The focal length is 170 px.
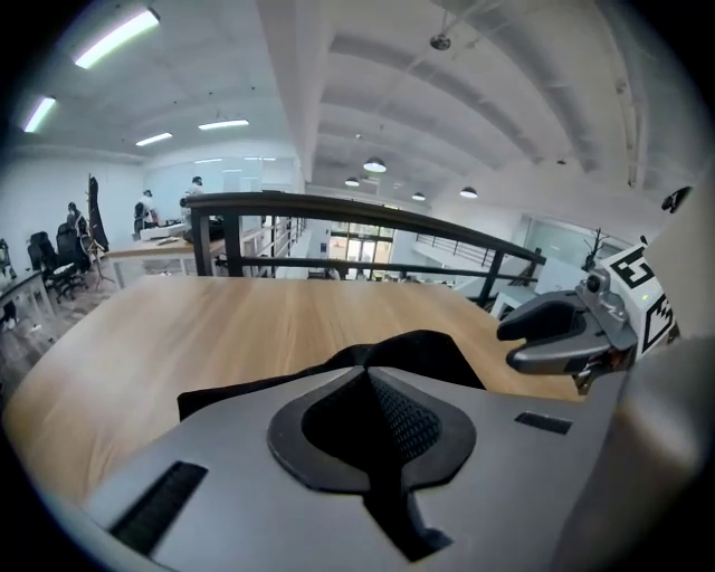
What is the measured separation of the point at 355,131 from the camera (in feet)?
11.957

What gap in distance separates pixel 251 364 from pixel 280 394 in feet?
0.637

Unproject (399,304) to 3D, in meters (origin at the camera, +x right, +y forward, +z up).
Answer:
(0.104, 0.459, -0.057)

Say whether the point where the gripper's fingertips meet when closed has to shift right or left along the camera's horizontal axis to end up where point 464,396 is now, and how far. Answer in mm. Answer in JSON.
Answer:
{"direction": "right", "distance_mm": 38}

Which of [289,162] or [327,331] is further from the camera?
[289,162]

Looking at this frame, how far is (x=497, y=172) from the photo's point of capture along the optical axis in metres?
3.714

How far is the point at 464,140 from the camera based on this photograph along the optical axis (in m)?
3.115

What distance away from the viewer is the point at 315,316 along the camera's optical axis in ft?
1.143

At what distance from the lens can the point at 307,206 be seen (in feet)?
1.660

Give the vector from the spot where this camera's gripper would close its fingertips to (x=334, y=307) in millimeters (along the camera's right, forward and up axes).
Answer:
(-72, 285, -4)

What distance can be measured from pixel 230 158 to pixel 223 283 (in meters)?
5.259

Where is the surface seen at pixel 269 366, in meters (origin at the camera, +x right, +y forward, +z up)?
(-0.133, 0.213, -0.121)

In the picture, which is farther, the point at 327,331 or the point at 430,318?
the point at 430,318

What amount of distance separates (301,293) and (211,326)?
225 millimetres

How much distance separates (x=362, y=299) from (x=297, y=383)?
1.221ft

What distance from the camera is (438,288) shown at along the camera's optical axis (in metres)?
0.634

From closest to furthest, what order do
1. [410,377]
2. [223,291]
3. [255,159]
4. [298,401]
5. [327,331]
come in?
[298,401]
[410,377]
[327,331]
[223,291]
[255,159]

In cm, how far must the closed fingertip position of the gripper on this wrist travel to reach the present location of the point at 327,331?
21.8

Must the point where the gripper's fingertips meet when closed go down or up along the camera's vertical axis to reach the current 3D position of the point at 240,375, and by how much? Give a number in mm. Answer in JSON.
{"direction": "down", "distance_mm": 73}

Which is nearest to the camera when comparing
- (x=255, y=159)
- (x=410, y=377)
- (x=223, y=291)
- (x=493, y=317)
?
(x=410, y=377)

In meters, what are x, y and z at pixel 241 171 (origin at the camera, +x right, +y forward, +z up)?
(-3.172, 3.423, 2.984)

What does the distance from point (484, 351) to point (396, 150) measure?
18.932 ft

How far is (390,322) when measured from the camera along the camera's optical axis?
1.226 ft

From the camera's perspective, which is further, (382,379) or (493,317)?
(493,317)

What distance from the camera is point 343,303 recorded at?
1.377 feet

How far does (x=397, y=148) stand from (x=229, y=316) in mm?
5722

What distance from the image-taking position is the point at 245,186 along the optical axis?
3.589m
